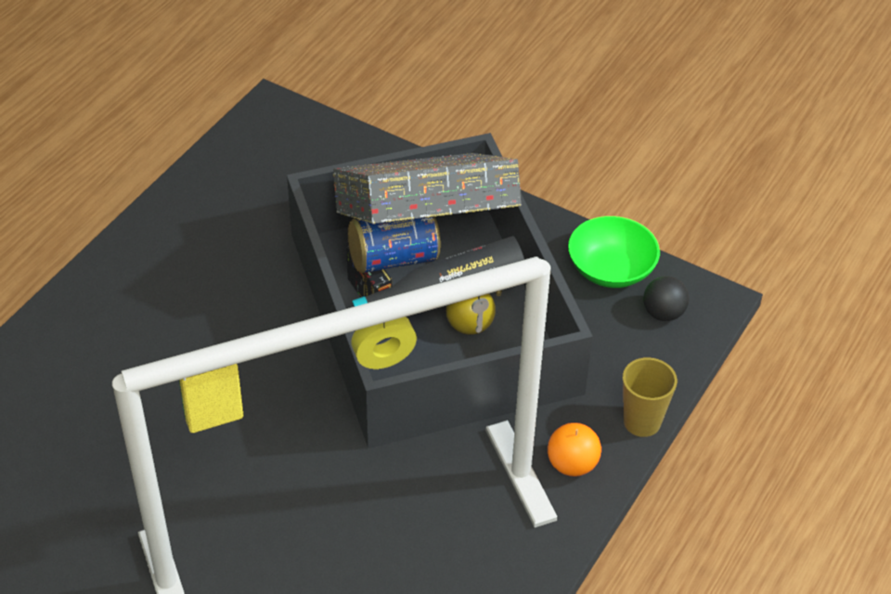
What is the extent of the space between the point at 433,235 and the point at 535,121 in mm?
1699

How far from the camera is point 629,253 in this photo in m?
2.295

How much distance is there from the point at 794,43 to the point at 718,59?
21.1 cm

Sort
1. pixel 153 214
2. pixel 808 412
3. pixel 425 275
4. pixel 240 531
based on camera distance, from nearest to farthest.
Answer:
pixel 240 531 → pixel 425 275 → pixel 153 214 → pixel 808 412

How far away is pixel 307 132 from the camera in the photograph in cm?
246.3

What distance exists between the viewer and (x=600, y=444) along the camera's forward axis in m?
2.024

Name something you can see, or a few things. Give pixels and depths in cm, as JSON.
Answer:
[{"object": "bowl", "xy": [613, 251], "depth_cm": 230.0}]

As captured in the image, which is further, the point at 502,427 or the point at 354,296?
the point at 354,296

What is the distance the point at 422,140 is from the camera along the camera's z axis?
147.63 inches

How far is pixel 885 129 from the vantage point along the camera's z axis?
380.4 cm

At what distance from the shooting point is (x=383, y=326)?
1722mm

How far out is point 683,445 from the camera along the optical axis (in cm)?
317.2

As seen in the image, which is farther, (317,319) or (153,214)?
(153,214)

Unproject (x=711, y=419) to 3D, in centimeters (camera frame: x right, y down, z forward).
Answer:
(53.4, 24.7, 321.7)

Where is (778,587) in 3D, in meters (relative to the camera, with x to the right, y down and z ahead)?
(0.615, 0.536, 2.961)

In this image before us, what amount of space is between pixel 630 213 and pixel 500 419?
157.8cm

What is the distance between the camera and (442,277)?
210.3cm

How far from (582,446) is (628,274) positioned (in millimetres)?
359
